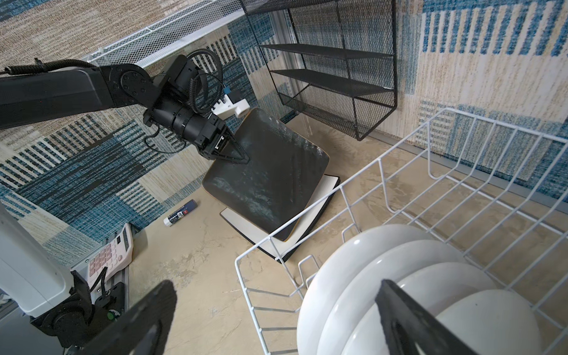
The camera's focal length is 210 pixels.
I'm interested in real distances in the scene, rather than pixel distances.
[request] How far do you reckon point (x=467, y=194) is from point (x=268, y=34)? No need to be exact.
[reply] Measured point to point, point (x=467, y=194) and point (x=268, y=34) are 0.66 m apart.
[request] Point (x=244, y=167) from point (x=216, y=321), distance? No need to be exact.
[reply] The 3D distance between point (x=244, y=167) and point (x=216, y=321) comes to 0.27 m.
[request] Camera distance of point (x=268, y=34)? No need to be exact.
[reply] The range from the camera to point (x=268, y=34) is 0.67 m.
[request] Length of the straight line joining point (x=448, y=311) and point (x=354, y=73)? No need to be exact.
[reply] The actual distance between point (x=448, y=311) and point (x=354, y=73) is close to 0.50 m.
